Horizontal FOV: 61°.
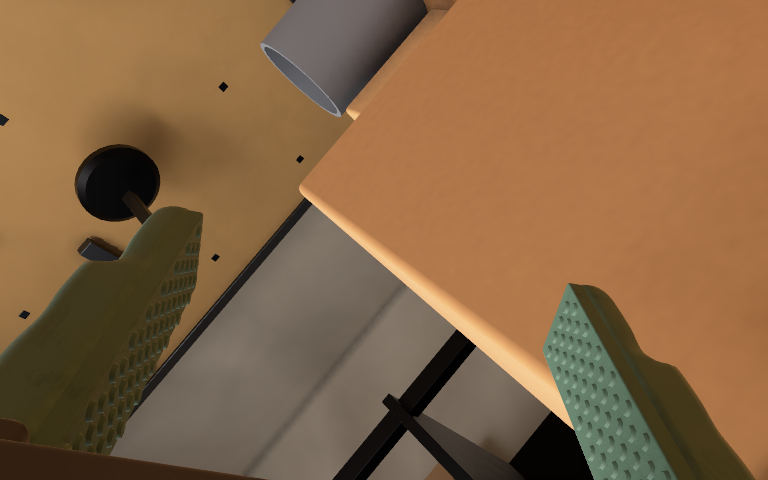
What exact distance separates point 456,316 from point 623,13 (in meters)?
0.158

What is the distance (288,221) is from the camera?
2346 millimetres

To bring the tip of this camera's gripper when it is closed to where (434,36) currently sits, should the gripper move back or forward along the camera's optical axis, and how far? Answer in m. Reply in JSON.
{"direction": "forward", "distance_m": 0.247}

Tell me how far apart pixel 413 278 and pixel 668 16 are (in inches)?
6.13

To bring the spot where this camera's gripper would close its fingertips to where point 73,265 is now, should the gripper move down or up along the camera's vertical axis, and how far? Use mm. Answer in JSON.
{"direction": "down", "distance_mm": 66}

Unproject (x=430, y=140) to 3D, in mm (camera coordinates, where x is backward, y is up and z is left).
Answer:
(-336, 52, -24)

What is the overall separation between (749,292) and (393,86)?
25.7 centimetres

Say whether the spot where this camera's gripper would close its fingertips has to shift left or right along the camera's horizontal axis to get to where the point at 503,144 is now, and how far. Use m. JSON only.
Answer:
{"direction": "right", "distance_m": 0.055}

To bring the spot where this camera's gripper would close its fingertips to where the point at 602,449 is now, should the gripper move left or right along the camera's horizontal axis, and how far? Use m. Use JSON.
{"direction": "right", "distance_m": 0.041}

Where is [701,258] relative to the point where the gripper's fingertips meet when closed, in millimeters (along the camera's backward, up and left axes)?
(-49, 5, -99)

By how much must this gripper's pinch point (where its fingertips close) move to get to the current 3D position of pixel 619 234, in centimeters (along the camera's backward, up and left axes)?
(-7.4, 1.2, -8.3)

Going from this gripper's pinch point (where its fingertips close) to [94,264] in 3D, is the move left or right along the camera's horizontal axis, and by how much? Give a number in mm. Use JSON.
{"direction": "left", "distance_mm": 51}

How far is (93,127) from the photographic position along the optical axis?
1.789 meters

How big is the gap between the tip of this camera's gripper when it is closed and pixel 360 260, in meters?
2.642

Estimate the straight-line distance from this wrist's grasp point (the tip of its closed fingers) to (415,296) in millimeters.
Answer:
2847

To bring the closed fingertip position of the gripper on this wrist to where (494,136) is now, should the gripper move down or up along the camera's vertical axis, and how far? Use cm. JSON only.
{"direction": "up", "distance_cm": 5.9}

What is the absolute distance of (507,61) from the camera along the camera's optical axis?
1.091 ft

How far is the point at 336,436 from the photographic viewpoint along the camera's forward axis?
9.332 feet

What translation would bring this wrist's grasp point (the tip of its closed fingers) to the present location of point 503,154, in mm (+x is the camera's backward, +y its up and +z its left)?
(-139, 49, -54)

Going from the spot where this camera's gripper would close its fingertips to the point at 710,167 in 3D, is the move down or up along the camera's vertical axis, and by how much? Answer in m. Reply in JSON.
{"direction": "up", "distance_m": 0.035}
